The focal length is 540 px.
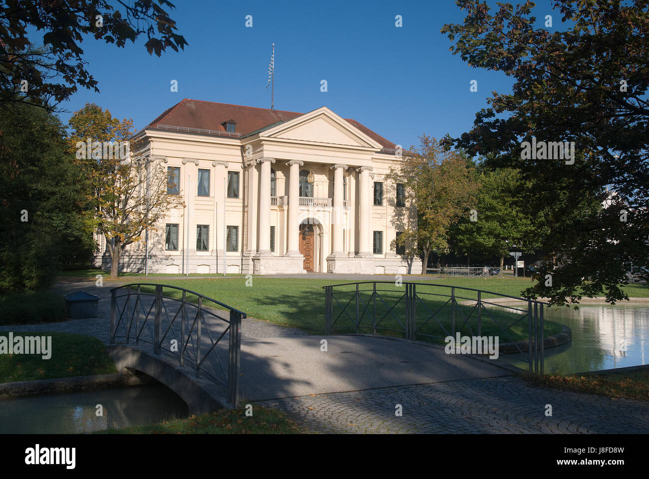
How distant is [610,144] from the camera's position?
27.0 feet

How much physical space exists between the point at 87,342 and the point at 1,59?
22.3ft

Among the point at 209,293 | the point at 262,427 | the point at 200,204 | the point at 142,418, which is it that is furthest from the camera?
the point at 200,204

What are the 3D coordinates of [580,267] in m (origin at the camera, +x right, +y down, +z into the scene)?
(3.73, 0.41, 7.88)

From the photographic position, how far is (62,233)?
98.2 ft

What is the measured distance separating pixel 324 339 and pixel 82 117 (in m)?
28.8

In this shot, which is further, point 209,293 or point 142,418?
point 209,293

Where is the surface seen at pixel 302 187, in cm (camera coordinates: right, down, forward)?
(-199, -467, 4841)

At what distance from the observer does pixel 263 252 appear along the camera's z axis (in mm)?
43625

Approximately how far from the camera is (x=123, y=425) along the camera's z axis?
873 cm

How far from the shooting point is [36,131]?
24719mm

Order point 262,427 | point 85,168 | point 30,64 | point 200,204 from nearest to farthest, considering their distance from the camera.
point 262,427 → point 30,64 → point 85,168 → point 200,204

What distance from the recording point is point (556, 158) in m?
8.59

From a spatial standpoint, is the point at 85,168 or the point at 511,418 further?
the point at 85,168

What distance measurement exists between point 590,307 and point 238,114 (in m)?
36.2

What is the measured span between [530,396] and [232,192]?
41.4 metres

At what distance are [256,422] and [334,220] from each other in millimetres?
41391

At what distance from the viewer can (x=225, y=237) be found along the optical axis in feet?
149

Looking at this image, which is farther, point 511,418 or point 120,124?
point 120,124

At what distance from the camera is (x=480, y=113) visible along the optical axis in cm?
902

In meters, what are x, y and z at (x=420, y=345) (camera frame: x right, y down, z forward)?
(1.95, 2.16, 11.02)

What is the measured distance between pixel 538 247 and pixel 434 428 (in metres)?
4.91

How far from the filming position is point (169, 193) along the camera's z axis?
40.2 metres
